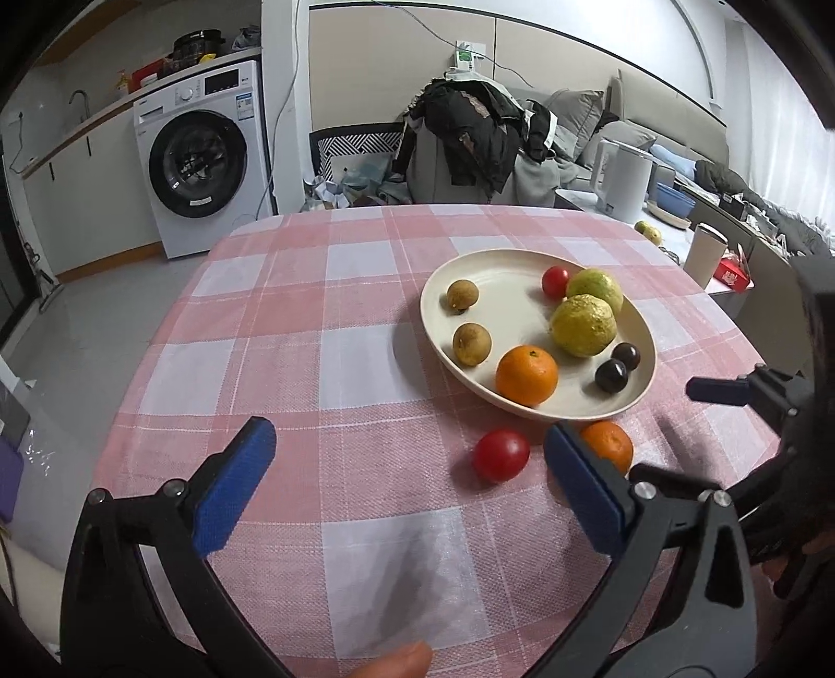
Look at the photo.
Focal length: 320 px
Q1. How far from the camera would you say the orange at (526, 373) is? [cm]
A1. The orange at (526, 373) sits about 21.1 cm away.

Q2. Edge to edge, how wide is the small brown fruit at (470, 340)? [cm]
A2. Around 3.1 cm across.

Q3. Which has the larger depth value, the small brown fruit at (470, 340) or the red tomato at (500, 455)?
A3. The small brown fruit sits farther back.

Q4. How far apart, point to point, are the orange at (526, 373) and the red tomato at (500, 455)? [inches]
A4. The distance is about 2.5 in.

